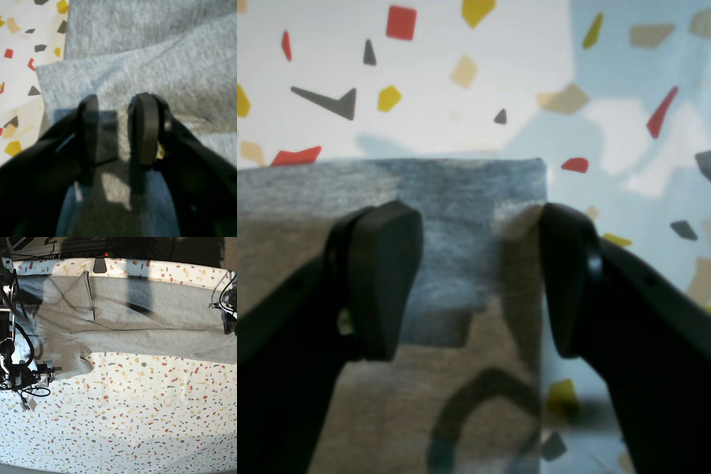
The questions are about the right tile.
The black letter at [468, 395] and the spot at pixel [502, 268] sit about 0.048 m from each other.
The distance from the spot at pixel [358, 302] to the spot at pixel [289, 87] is 0.077 m.
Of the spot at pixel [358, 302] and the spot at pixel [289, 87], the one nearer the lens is the spot at pixel [358, 302].
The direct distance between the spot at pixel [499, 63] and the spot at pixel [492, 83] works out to 0.006 m.
